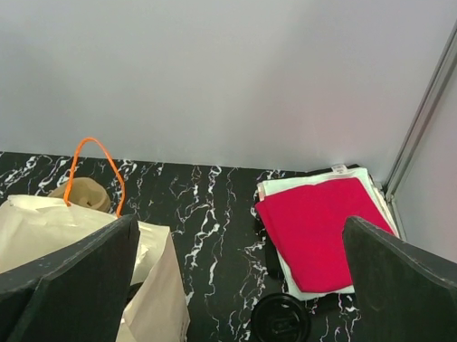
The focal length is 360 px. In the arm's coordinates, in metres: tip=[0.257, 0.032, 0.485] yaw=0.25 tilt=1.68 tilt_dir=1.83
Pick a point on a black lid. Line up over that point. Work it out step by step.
Black lid: at (280, 318)
Going straight down, the gripper lands: below the image
Gap right in the image ≈ 0.062 m
Gap up in the image ≈ 0.151 m
Image right, in the arm's axes = (cos(yaw), sin(yaw)) = (cos(0.25), sin(0.25)) = (0.969, 0.247)
Image up, in the arm's axes = (-sin(yaw), cos(yaw)) = (-0.247, 0.969)
Move = gap right * image right + gap up * image up = 0.062 * (0.969, 0.247) + 0.151 * (-0.247, 0.969) = (0.023, 0.162) m
Target = tip + move = (0.257, 0.032) + (0.023, 0.162) = (0.280, 0.194) m
Length of the move = sqrt(0.023^2 + 0.162^2) = 0.164 m
Lined up before moving (within 0.02 m)? 0.164 >= 0.02, so no
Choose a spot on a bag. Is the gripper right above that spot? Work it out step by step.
Bag: at (46, 223)
Going straight down, the gripper lands: below the image
Gap right in the image ≈ -0.245 m
Gap up in the image ≈ 0.188 m
Image right, in the arm's axes = (cos(yaw), sin(yaw)) = (cos(0.25), sin(0.25)) = (0.969, 0.247)
Image up, in the arm's axes = (-sin(yaw), cos(yaw)) = (-0.247, 0.969)
Move = gap right * image right + gap up * image up = -0.245 * (0.969, 0.247) + 0.188 * (-0.247, 0.969) = (-0.284, 0.122) m
Target = tip + move = (0.257, 0.032) + (-0.284, 0.122) = (-0.027, 0.154) m
Length of the move = sqrt((-0.284)^2 + 0.122^2) = 0.309 m
Lined up (within 0.02 m)? 0.309 >= 0.02, so no
